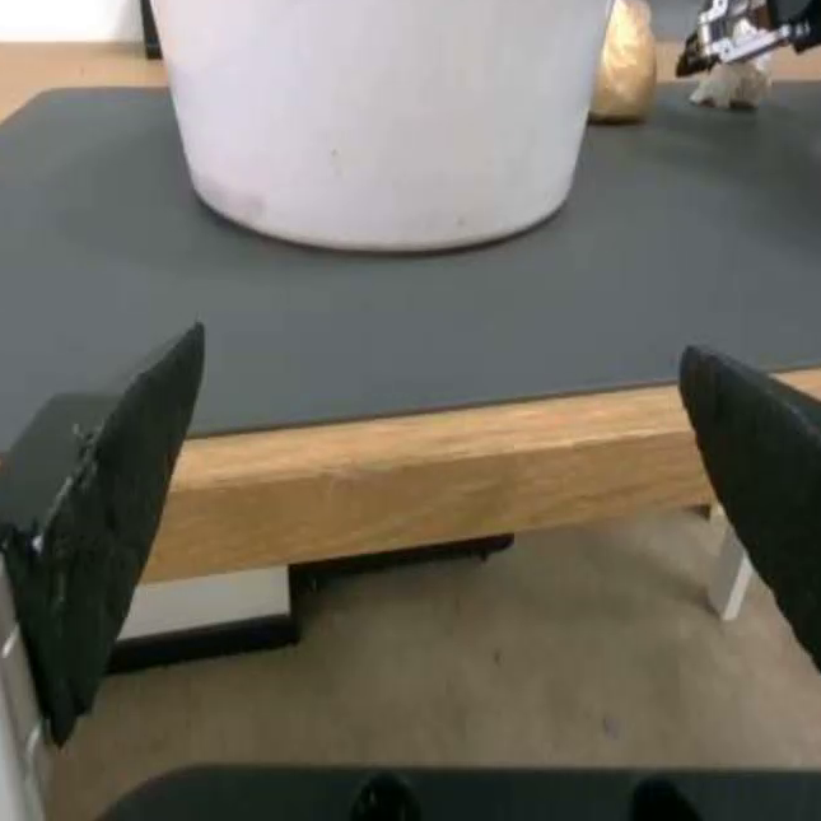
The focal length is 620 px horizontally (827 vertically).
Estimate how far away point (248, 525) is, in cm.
16.2
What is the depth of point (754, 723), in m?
1.015
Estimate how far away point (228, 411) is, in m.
0.176
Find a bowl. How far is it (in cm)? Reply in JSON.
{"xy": [379, 70], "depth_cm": 22.1}
